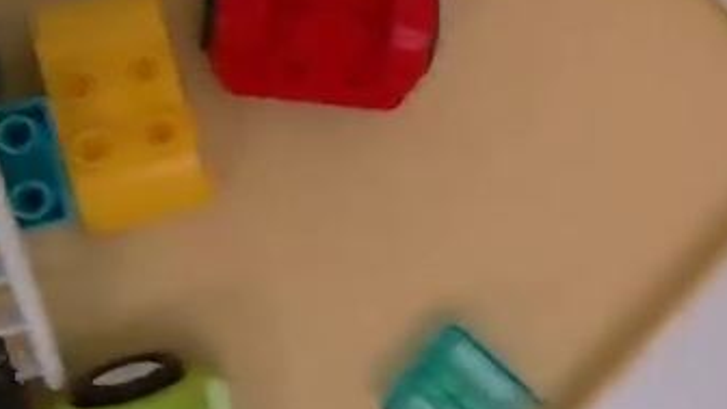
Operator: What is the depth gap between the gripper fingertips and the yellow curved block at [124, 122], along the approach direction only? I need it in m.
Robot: 0.12 m
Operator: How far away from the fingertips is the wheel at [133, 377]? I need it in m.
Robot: 0.15 m
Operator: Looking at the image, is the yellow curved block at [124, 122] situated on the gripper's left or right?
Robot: left
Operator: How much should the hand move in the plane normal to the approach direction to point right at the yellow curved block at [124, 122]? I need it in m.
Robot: 0.08 m left; 0.03 m down
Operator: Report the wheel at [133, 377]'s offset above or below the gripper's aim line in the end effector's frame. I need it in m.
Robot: 0.09 m down
